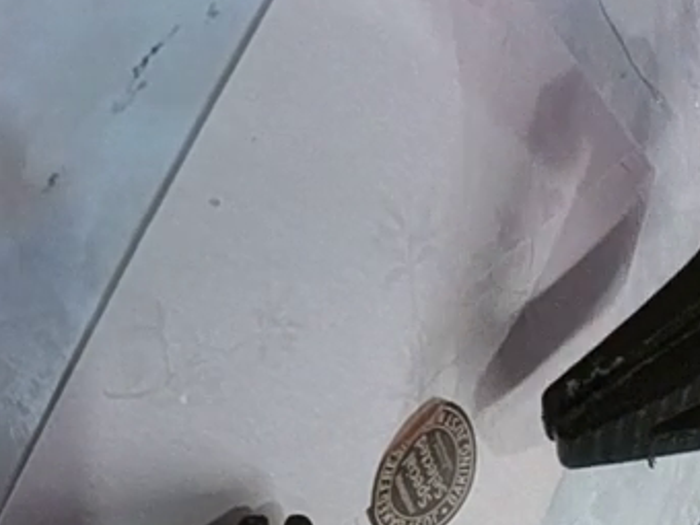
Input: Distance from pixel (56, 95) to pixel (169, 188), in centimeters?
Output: 1.9
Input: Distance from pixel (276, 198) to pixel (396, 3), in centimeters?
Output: 4.0
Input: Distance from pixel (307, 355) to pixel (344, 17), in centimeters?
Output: 5.0
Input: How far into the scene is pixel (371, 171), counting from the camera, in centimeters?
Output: 11.1
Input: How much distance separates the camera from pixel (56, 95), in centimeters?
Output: 7.7
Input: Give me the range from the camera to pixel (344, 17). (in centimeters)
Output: 10.5
